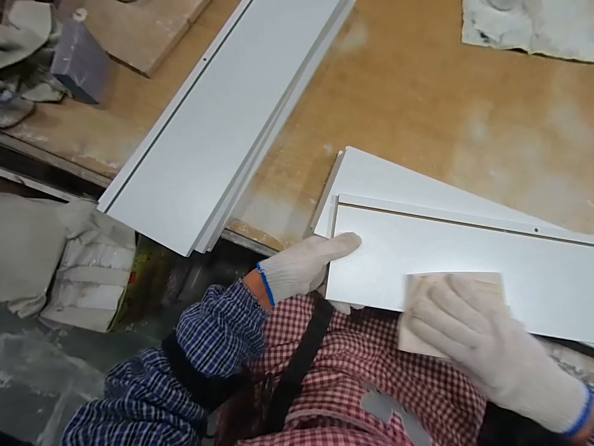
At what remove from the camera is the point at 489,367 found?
279 mm

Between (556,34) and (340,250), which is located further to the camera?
(556,34)

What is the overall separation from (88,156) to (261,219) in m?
0.312

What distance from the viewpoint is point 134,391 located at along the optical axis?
239mm

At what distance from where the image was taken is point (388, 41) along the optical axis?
0.487 metres

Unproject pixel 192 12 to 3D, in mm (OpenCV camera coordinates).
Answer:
(-192, -387, 464)

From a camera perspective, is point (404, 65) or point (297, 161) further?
point (404, 65)

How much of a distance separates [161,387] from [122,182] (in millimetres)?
268

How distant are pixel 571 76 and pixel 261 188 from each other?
2.054ft

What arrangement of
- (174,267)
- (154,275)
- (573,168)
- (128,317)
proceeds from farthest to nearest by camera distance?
1. (174,267)
2. (154,275)
3. (128,317)
4. (573,168)

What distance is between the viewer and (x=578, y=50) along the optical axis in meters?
0.494

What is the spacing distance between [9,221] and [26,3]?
46.5 centimetres

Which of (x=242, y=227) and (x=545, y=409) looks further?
(x=242, y=227)

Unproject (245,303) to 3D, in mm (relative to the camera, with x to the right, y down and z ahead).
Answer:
(-63, 98, 307)

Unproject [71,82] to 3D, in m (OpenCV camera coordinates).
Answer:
(-0.343, -0.214, 0.383)

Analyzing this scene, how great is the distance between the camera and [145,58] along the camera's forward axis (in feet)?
1.459

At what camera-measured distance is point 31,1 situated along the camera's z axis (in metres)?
0.388

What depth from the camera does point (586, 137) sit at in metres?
0.462

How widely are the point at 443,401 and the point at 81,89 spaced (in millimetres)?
762

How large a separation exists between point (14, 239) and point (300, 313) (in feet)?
2.300

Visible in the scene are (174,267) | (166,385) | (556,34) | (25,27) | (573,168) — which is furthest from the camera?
(174,267)

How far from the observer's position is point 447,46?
492 mm

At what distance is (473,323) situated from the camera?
29.8 centimetres
